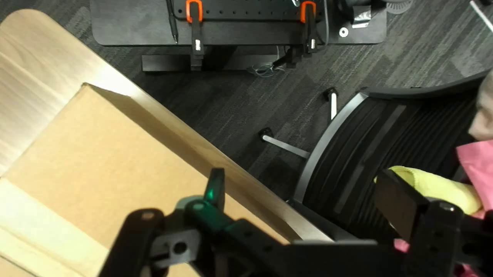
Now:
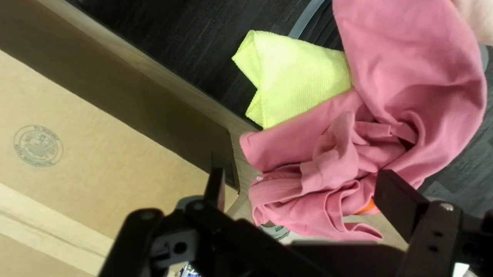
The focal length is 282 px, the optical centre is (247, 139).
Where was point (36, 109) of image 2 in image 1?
hidden
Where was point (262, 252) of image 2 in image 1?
on the gripper
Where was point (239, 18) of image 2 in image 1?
[257, 116]
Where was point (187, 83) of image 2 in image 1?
[257, 180]
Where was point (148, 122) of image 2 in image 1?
[270, 222]
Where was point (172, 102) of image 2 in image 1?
[253, 199]
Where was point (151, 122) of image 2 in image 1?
[271, 222]
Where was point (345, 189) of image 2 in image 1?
out of view
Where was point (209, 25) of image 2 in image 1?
[231, 120]
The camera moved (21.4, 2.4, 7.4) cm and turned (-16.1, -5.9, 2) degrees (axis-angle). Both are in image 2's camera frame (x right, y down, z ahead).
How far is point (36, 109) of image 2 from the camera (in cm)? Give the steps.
Match in image 1: hidden, so can't triangulate
Depth by eye ≈ 30.8 cm
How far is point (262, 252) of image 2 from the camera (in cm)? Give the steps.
Match in image 1: it moves with the camera, so can't triangulate
Depth by eye ≈ 8.3 cm
